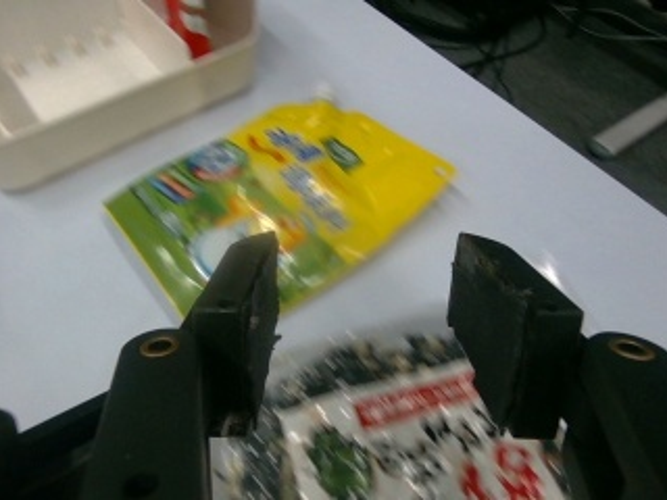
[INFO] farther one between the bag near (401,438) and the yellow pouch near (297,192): the yellow pouch
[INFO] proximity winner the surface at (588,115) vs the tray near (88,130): the tray near (88,130)
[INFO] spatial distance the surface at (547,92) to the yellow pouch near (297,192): 55.4in
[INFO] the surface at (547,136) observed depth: 15.1in
